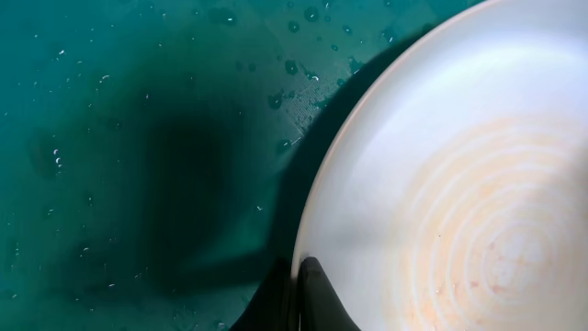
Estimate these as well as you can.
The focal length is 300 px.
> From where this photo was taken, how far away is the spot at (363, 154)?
Roughly 4.0 inches.
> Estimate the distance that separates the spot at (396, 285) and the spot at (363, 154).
Somewhere around 2.0 inches.
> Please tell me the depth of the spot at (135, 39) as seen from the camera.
Roughly 3.6 inches.
